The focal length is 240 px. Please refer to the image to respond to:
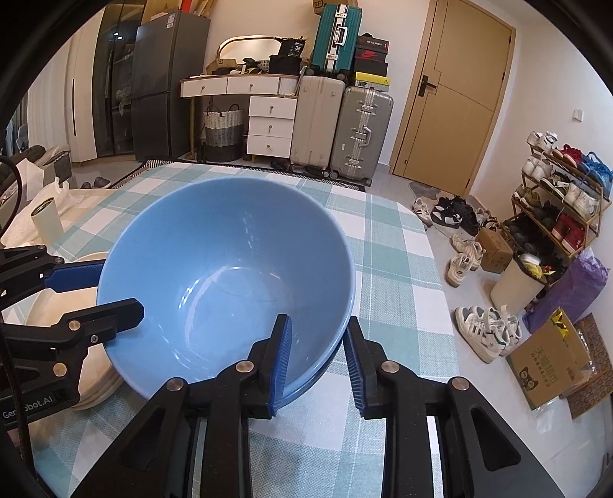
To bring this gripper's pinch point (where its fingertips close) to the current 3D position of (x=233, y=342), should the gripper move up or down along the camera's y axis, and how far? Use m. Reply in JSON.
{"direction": "down", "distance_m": 0.027}

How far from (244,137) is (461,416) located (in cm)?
244.0

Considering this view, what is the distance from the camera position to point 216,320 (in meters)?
0.191

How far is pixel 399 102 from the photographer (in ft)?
6.450

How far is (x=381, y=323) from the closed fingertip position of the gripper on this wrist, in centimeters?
17.6

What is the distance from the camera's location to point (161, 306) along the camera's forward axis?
166 mm

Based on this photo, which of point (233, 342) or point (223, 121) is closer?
point (233, 342)

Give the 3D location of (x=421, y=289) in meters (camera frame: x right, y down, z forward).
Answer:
(0.166, 0.038, 0.348)

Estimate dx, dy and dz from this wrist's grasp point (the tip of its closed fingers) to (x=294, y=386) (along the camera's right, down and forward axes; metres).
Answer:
(-0.011, 0.015, -0.038)

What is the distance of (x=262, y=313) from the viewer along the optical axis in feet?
0.641

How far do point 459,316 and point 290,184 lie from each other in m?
0.983

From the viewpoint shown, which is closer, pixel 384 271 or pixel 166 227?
pixel 166 227

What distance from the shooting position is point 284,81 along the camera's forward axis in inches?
57.95

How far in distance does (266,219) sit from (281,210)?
1.7 cm

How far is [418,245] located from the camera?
453 mm

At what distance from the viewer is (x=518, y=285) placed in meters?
0.948

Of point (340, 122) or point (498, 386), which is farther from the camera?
point (340, 122)

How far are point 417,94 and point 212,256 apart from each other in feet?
8.992

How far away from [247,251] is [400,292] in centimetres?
23.1

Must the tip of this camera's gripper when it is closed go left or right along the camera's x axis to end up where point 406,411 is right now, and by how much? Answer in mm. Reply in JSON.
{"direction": "right", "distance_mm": 24}

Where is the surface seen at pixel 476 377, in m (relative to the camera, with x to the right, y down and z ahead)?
(0.707, 0.496, 0.784)

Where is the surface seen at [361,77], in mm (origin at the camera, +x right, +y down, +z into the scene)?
(364, -1562, 1455)

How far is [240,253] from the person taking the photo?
0.209 m

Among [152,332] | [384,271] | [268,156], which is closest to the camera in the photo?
[152,332]

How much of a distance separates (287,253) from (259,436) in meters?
0.168

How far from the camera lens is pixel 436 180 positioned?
2.512m

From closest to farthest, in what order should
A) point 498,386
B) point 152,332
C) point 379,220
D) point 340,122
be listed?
point 152,332, point 379,220, point 498,386, point 340,122
